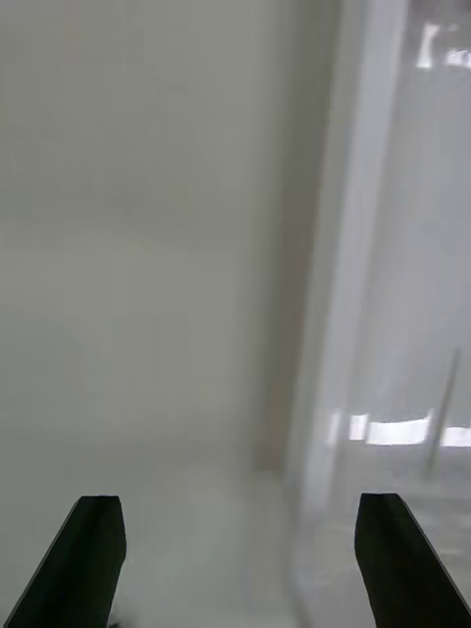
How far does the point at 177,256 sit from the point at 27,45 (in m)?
0.106

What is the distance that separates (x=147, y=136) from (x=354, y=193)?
95mm

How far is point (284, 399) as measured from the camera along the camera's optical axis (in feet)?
0.658

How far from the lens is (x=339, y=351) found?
19.3 centimetres

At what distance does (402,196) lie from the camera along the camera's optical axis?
0.171 m

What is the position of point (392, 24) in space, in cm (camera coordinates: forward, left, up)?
(15.5, -6.6, 11.9)

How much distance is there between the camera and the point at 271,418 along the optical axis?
204mm

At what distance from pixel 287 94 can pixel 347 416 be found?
0.157 metres

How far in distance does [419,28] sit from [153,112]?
0.114 metres

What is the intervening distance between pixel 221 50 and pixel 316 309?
0.120 m

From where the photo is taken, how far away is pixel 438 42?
0.155 meters

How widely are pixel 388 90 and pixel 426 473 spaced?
191 mm

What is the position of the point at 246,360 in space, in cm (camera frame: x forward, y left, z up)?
(19.5, -0.8, -2.3)

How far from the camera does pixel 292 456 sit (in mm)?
209

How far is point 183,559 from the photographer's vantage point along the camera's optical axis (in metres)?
0.230

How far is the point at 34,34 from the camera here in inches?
6.24

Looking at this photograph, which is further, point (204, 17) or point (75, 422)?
point (75, 422)

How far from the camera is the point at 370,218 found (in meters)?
0.175

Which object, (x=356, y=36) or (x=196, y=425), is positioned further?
(x=196, y=425)

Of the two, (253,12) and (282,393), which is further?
(282,393)

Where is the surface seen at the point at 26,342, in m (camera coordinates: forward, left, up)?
(0.195, 0.104, -0.014)
